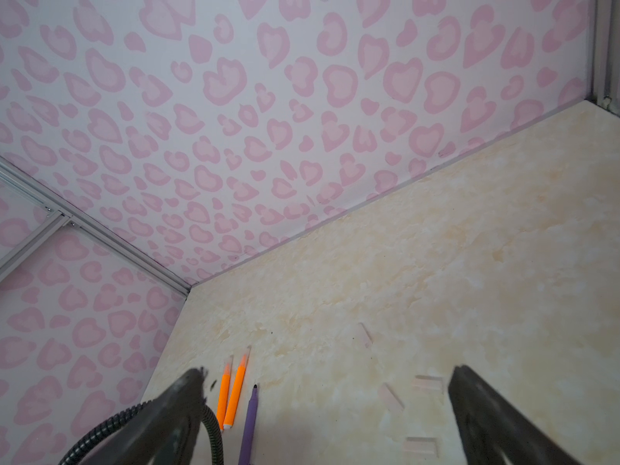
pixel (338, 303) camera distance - 20 inches
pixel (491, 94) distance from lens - 19 inches
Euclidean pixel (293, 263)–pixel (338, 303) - 8 inches
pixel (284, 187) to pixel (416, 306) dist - 17 inches
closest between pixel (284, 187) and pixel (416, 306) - pixel (416, 306)
